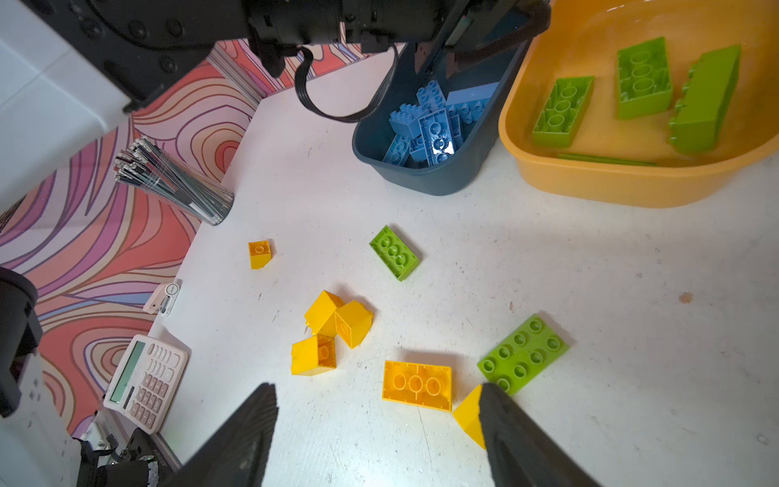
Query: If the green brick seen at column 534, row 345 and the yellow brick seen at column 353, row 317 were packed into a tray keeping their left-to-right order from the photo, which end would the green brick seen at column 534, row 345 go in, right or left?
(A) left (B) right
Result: B
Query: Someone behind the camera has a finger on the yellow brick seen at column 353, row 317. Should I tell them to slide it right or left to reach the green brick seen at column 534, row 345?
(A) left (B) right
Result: B
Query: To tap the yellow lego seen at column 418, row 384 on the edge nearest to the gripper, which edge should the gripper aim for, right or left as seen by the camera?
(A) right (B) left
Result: B
